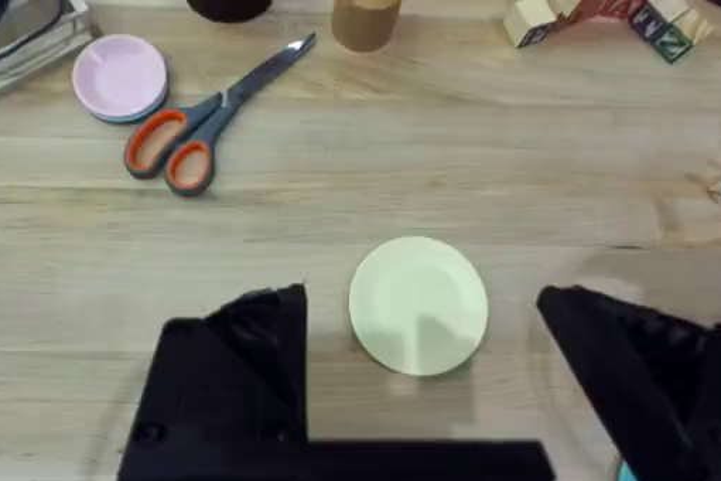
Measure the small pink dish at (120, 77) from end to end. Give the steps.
Real span ≈ 8.3 cm
Endpoints: (71, 79), (168, 79)
Span in the image = 168 − 71 = 97 px
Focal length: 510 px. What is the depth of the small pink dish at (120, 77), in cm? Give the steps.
Depth = focal length × real span ÷ span in the image = 510 × 8.3 ÷ 97 = 43.6 cm
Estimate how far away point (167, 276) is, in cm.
42.7
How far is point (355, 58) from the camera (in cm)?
48.4
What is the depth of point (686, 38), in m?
0.472
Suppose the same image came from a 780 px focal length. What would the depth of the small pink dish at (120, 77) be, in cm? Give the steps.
Depth = focal length × real span ÷ span in the image = 780 × 8.3 ÷ 97 = 66.7 cm
